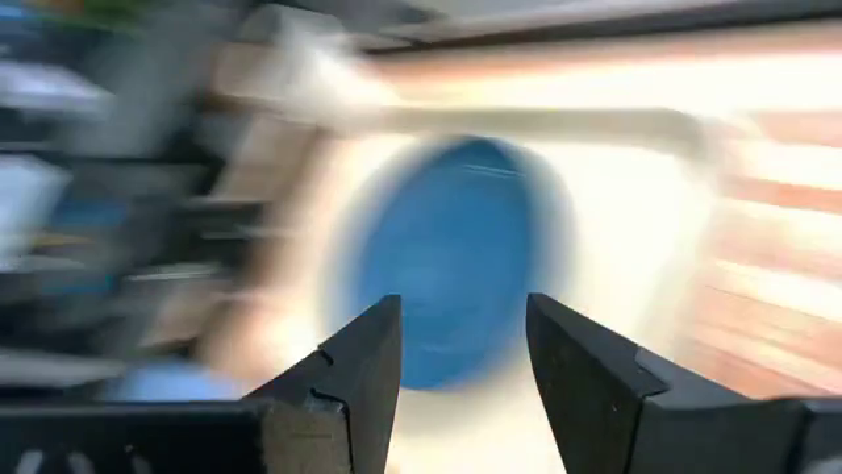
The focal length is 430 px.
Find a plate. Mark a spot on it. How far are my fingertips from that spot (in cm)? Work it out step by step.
Where the fingertips would meet: at (469, 310), depth ≈ 10.9 cm
Plate: at (453, 275), depth ≈ 38.1 cm
Forward = object depth - fingertip depth = 38.1 - 10.9 = 27.2 cm
Right of the fingertips ≈ 1.1 cm
Down from the fingertips ≈ 1.5 cm
Total distance = √(forward² + right² + down²) = √(27.2² + 1.1² + 1.5²) = 27.3 cm
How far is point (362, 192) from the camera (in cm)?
50.2
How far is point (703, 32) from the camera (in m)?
0.331
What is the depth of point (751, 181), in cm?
28.0
